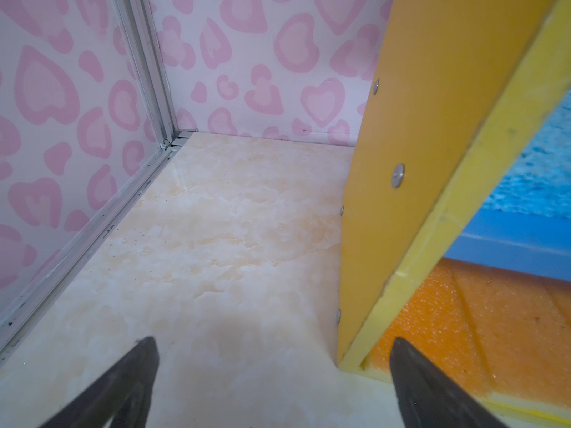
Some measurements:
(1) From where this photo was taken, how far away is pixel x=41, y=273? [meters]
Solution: About 0.266 m
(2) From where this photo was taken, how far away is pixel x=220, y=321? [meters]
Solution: About 0.201 m
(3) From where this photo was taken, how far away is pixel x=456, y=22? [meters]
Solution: About 0.085 m
